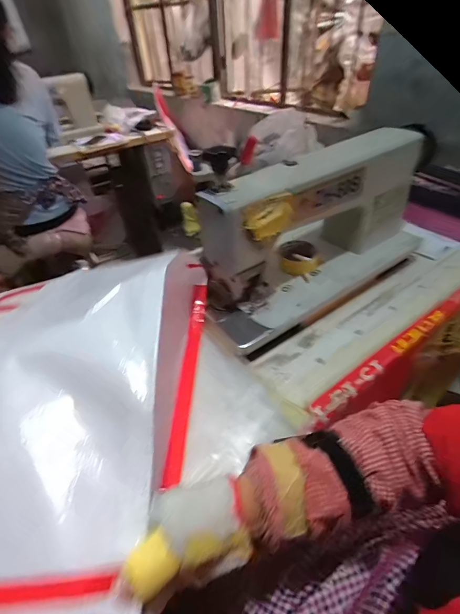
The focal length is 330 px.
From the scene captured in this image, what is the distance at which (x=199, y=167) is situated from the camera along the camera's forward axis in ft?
1.657

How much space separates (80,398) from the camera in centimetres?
27.9

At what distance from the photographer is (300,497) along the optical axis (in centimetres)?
27.9

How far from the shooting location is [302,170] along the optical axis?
30.11 inches

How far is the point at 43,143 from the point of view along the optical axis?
1.314 m

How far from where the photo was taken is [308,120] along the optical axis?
1.704m

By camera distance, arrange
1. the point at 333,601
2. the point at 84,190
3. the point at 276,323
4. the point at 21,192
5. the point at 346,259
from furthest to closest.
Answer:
the point at 84,190 > the point at 21,192 > the point at 346,259 > the point at 276,323 > the point at 333,601

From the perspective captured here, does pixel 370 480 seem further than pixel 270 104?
No

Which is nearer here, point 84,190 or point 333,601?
point 333,601

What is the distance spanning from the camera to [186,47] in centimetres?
224.3

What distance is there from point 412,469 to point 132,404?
0.838ft

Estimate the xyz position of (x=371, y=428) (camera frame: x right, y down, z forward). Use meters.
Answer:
(0.137, 0.118, 0.316)

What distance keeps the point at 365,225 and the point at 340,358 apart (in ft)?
0.937

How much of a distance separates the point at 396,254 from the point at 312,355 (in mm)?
326

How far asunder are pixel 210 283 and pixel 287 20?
1.815 m

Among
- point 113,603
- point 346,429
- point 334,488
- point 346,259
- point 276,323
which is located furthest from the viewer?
point 346,259

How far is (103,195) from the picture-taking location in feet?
7.669

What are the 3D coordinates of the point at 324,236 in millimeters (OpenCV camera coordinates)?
(211, -156, 726)

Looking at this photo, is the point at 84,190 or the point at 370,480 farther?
the point at 84,190

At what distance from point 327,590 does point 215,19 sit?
2.723 metres

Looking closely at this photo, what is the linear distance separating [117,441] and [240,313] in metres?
0.330

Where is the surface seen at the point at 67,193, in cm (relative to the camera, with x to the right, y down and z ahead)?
(-71.6, -49.8, 143.4)

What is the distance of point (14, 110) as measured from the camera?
46.06 inches
